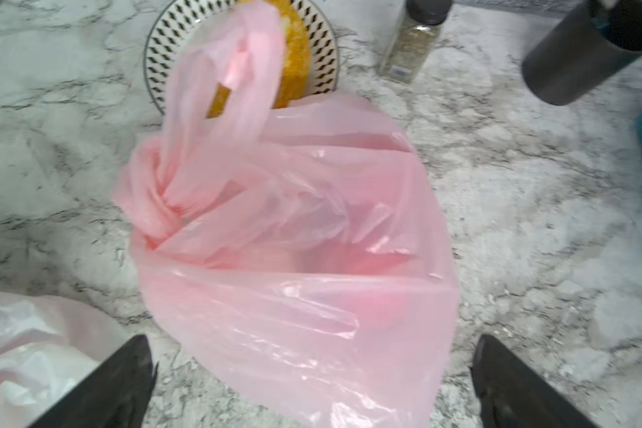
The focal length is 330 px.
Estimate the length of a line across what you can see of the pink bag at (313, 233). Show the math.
Real span ≈ 19.7 cm
Endpoints: (196, 358), (405, 137)
Span in pixels = √((405 − 196)² + (358 − 137)²) = 304 px
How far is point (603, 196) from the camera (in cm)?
36.4
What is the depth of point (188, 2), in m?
0.362
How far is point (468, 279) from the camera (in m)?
0.323
